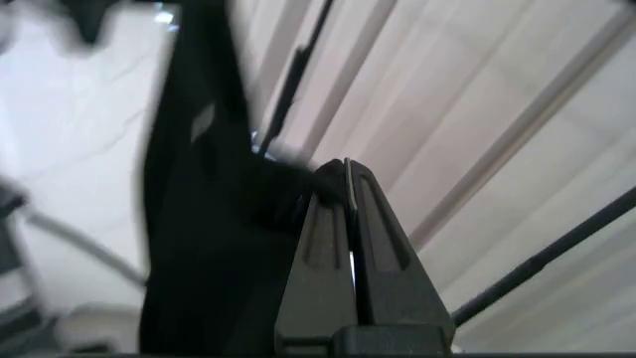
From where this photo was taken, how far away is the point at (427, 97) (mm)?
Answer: ~1013 mm
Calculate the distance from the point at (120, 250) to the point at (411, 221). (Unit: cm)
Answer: ~96.7 cm
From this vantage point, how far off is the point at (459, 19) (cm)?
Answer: ~90.9 cm
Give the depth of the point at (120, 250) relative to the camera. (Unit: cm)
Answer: ~100.2 cm
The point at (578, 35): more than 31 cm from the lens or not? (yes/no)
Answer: yes
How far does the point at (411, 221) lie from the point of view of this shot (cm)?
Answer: ~113.4 cm
